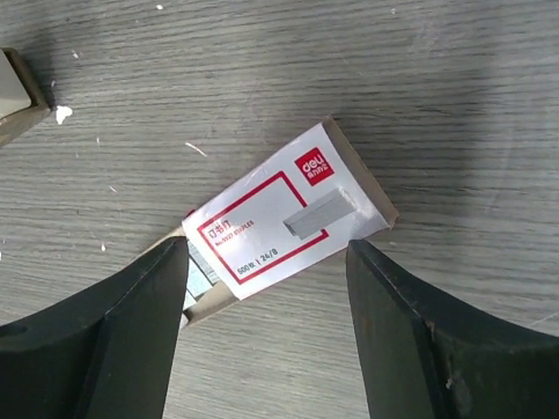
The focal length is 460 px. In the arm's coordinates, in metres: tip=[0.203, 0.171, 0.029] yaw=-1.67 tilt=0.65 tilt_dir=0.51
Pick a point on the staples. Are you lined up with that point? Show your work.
Staples: pixel (285, 213)
Spot straight below the gripper: (275, 240)
Offset right in the image ≈ 0.004 m
Offset up in the image ≈ 0.010 m
Image right, in the arm's axes = (cos(yaw), sin(yaw)) = (cos(-1.67), sin(-1.67)) = (-0.099, -0.995)
Image up, in the arm's axes = (-sin(yaw), cos(yaw)) = (0.995, -0.099)
Move = offset right * image right + offset up * image up = 0.004 * (-0.099, -0.995) + 0.010 * (0.995, -0.099) = (0.010, -0.005) m
Target = tip + move = (0.203, 0.171) + (0.010, -0.005) = (0.213, 0.166) m
Length of the move = sqrt(0.010^2 + (-0.005)^2) = 0.011 m
Lined up (within 0.02 m)? 0.011 < 0.02, so yes
